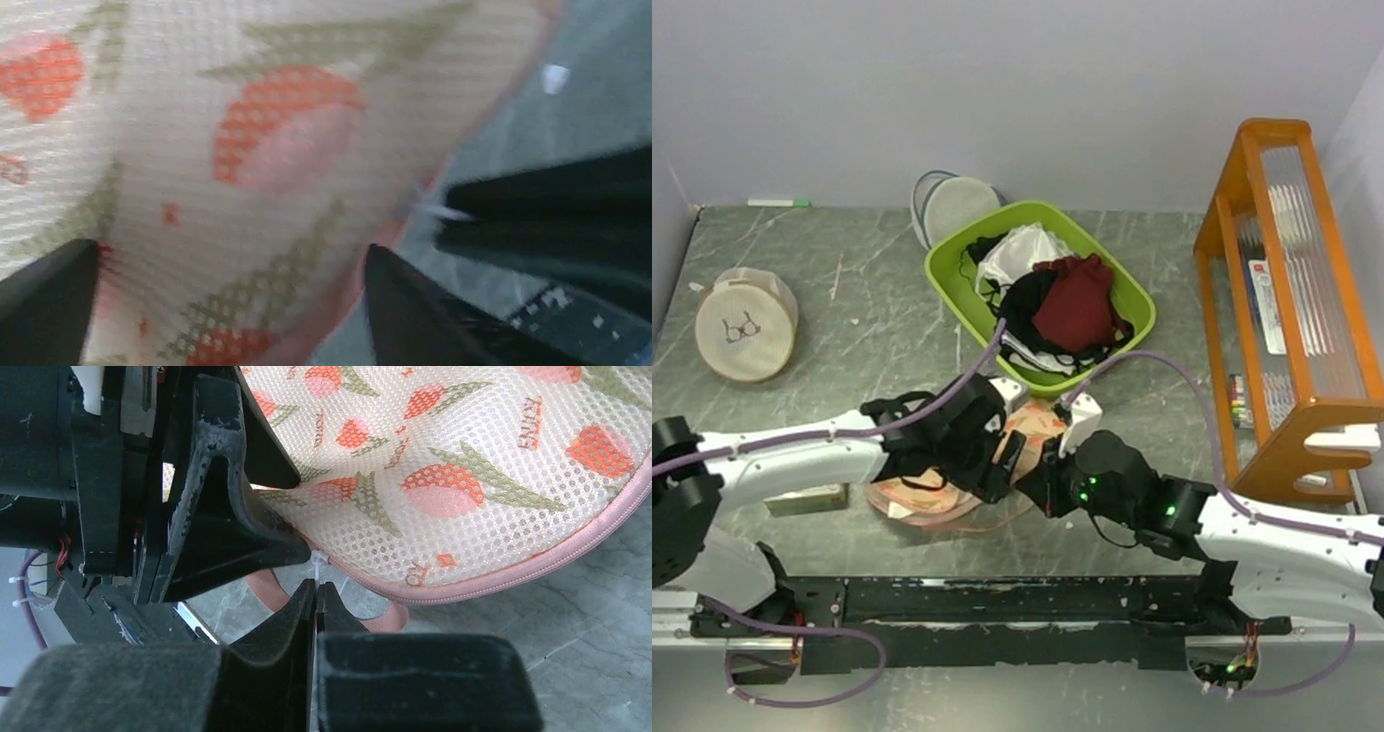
Relative to the hand, does the laundry bag at (83, 54) fall on the left or right? Use a full sentence. Compared with the jaws, the laundry bag at (83, 54) is off to the left.
How far forward must the end effector still travel before its fingertips draw level with the laundry bag at (83, 54)? Report lengths in m. Round it. Use a full sentence. The laundry bag at (83, 54) lies ahead of the gripper tips, along the gripper axis, by 0.03 meters.
